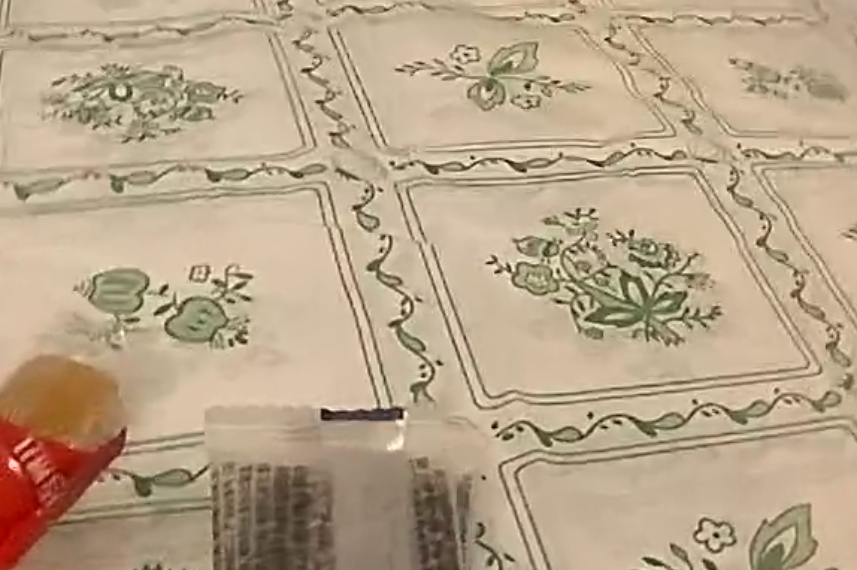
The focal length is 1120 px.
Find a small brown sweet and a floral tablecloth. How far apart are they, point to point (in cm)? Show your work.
Small brown sweet: pixel (61, 396), depth: about 19.9 cm
Floral tablecloth: pixel (594, 260), depth: about 25.1 cm
Difference across the image: about 11.3 cm
Depth difference = 25.1 - 19.9 = 5.2 cm
Total distance = sqrt(difference across the image^2 + depth difference^2) = sqrt(11.3^2 + 5.2^2) = 12.4 cm
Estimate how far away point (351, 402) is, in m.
0.216
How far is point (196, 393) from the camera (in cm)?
21.5
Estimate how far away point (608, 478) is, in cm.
20.6
